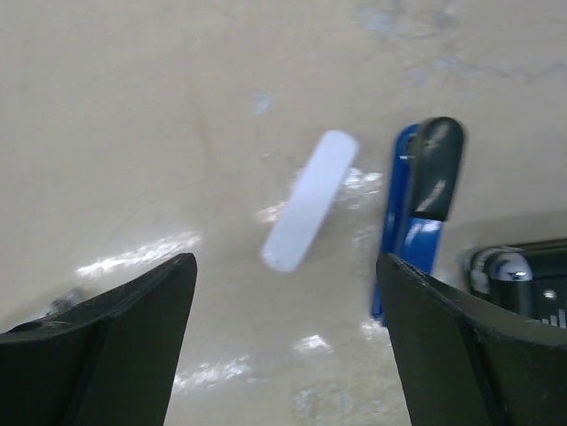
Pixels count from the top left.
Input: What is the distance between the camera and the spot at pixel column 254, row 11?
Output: The depth is 286 mm.
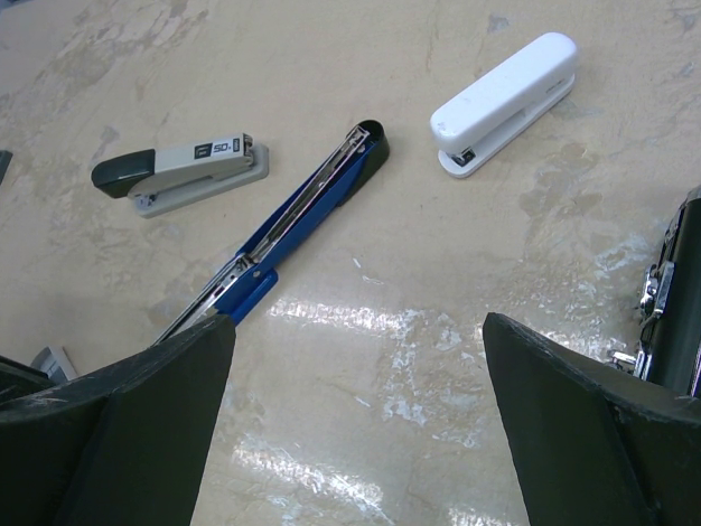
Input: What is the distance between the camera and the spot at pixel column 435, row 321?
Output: The depth is 293 mm.
